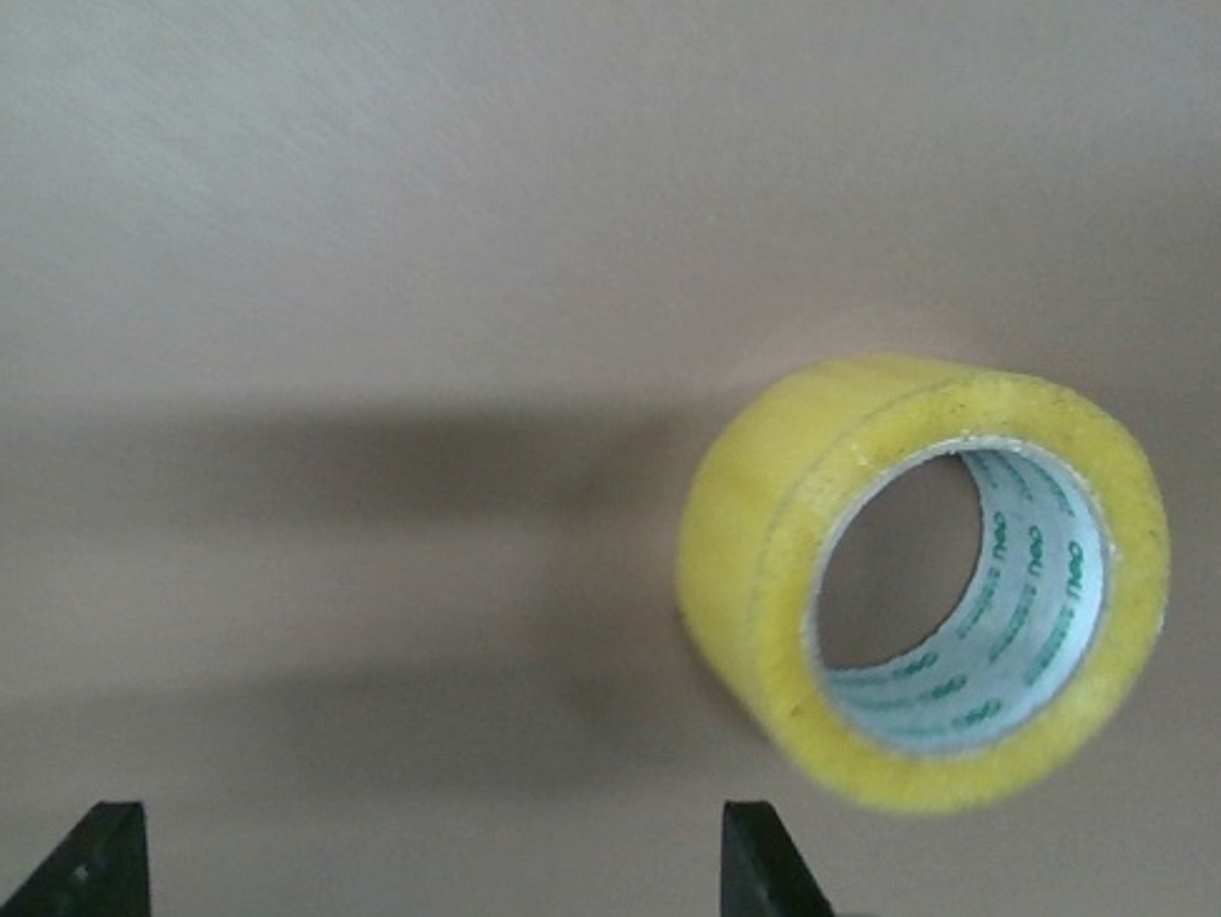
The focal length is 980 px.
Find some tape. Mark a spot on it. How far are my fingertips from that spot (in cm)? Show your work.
Where the fingertips would meet: pixel (436, 823), depth: about 16.4 cm
Tape: pixel (945, 727), depth: about 24.9 cm
Ahead = object depth - fingertip depth = 24.9 - 16.4 = 8.5 cm
Right of the fingertips: about 12.6 cm
Down from the fingertips: about 0.8 cm
Total distance = sqrt(ahead^2 + right^2 + down^2) = sqrt(8.5^2 + 12.6^2 + 0.8^2) = 15.2 cm
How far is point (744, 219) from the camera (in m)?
0.247
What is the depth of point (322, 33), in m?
0.223
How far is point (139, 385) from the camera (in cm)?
23.1
